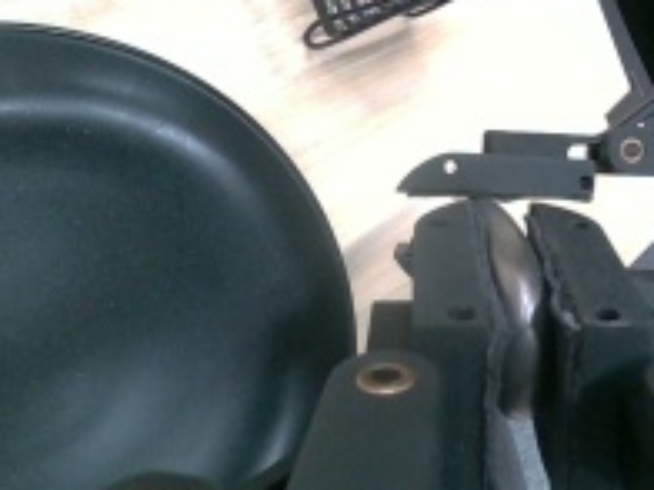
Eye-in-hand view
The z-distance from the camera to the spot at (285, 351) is 29 centimetres.
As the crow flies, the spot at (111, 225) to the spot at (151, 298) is 3 centimetres.
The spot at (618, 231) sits 46 centimetres from the camera.
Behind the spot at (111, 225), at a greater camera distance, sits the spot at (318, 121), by 7 centimetres.
